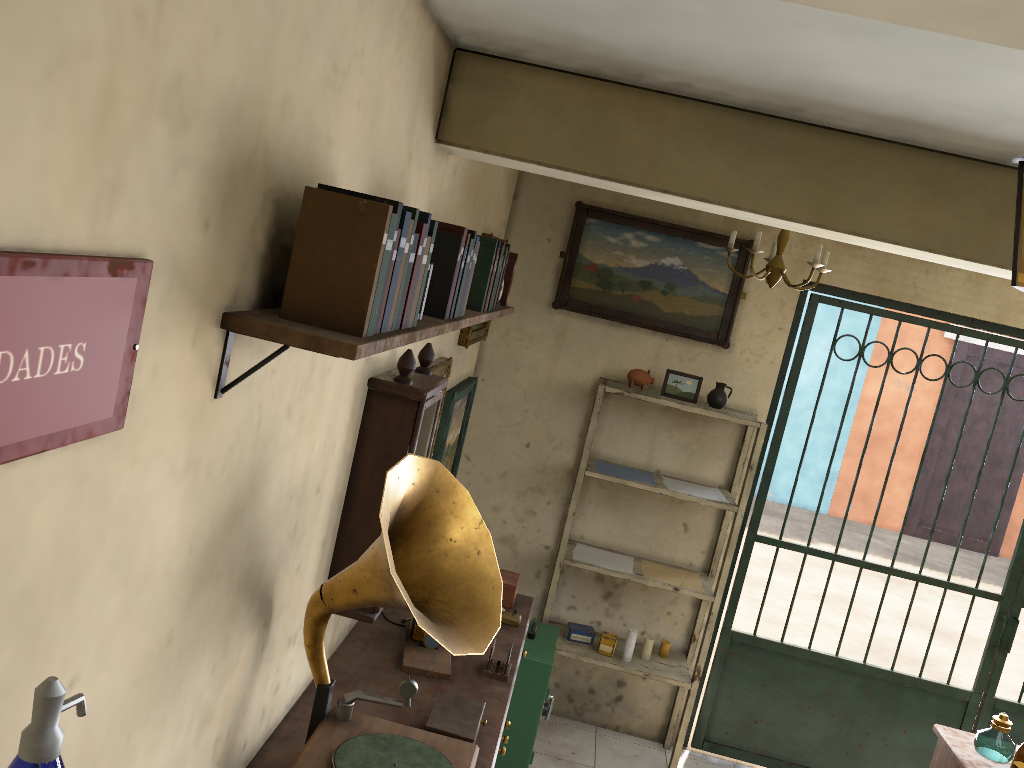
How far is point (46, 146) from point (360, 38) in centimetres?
91.4

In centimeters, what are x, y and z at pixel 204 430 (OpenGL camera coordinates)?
(-44.6, -6.7, -140.8)

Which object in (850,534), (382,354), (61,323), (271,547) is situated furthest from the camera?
(850,534)

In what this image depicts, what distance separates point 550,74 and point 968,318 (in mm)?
2698

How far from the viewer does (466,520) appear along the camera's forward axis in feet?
6.811

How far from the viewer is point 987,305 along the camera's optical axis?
4222mm

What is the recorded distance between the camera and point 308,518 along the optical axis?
6.963 ft

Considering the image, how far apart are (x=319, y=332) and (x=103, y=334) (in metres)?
0.392

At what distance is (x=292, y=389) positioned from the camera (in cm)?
178.3

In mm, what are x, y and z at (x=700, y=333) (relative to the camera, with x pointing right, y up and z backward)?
(840, 225, -4325)

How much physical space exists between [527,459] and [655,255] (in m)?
1.096

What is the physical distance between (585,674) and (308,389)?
3103mm

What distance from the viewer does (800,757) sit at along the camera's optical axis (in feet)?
14.822

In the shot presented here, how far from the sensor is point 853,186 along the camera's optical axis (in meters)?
2.374

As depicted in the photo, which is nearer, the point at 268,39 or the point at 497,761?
the point at 268,39

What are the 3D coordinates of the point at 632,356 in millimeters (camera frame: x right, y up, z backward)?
(546, 125, -4401)

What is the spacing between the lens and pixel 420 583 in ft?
6.621

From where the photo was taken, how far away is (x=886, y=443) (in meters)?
11.171

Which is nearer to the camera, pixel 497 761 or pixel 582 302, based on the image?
pixel 497 761

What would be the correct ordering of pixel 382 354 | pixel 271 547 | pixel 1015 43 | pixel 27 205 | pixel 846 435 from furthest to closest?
1. pixel 846 435
2. pixel 382 354
3. pixel 271 547
4. pixel 27 205
5. pixel 1015 43

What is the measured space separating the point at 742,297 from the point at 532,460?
3.942 ft

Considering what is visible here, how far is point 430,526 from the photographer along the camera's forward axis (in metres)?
2.038

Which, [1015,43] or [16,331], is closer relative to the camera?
[1015,43]
